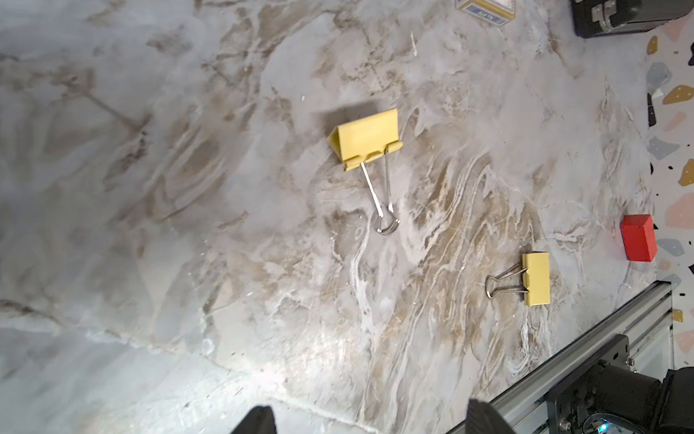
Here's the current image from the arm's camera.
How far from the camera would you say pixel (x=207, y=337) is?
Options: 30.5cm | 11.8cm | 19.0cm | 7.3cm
19.0cm

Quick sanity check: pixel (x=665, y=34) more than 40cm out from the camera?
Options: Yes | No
Yes

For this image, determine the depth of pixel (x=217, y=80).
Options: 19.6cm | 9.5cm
19.6cm

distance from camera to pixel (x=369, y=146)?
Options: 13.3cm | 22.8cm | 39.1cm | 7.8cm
22.8cm

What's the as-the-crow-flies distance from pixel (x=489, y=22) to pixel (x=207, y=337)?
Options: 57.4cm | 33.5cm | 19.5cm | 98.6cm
33.5cm

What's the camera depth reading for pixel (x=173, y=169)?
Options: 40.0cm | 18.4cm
18.4cm

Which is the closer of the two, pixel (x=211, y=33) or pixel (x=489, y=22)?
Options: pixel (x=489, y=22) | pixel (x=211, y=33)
pixel (x=211, y=33)

